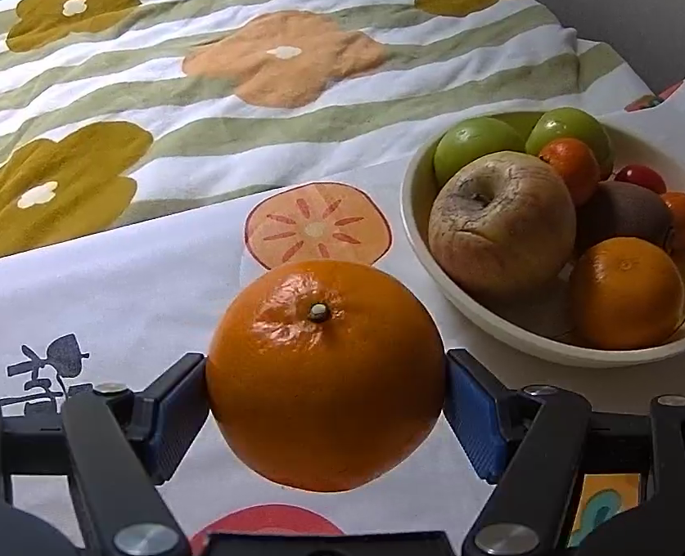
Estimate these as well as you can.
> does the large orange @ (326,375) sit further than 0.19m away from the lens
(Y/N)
N
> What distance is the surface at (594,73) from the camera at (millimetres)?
786mm
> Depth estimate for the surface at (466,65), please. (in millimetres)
828mm
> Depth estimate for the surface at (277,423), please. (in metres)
0.128m
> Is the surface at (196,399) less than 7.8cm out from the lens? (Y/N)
N
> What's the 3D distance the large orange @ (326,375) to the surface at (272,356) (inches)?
0.5in
